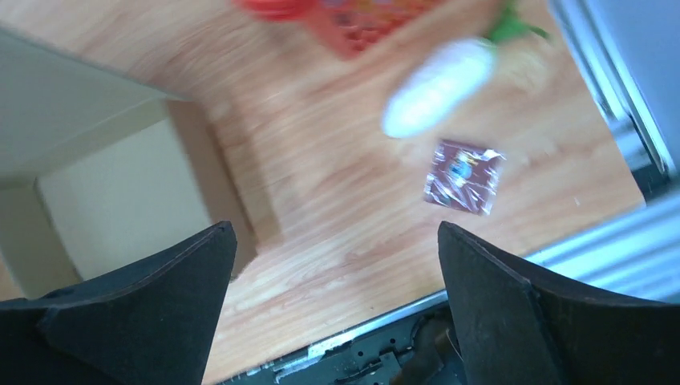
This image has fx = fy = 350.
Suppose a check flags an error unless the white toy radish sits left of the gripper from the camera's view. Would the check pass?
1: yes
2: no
2
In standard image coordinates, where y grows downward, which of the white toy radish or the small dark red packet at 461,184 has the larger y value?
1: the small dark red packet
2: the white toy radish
1
